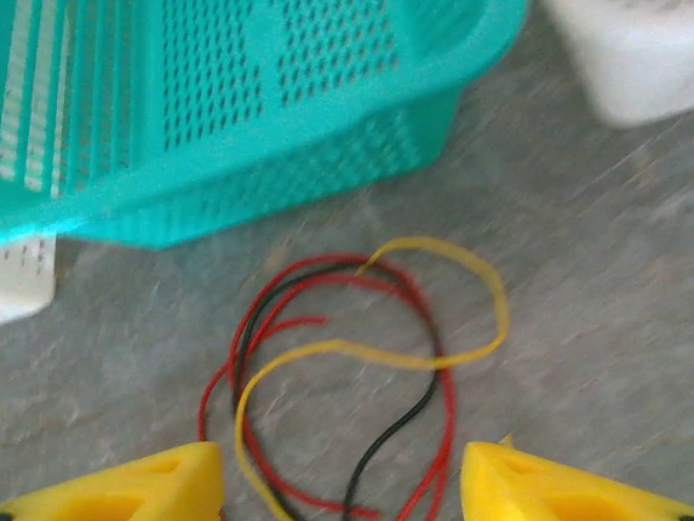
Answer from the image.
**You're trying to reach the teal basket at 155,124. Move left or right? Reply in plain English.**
The teal basket at 155,124 lies to the gripper's left.

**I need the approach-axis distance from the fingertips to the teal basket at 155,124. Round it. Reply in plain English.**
Depth-wise, along the approach, the teal basket at 155,124 lies in front of the fingers by 28cm.

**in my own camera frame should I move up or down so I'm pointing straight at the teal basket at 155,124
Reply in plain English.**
In the wrist camera image, pointing straight at the teal basket at 155,124 requires the gripper to move up.

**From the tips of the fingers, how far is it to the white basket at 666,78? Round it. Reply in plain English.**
The Euclidean distance from the gripper fingertips to the white basket at 666,78 is 18cm.

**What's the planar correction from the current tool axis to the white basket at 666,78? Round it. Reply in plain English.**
The in-plane displacement from the gripper axis to the white basket at 666,78 amounts to 12cm to the right and 7cm up.

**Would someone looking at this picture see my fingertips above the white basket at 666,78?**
No.

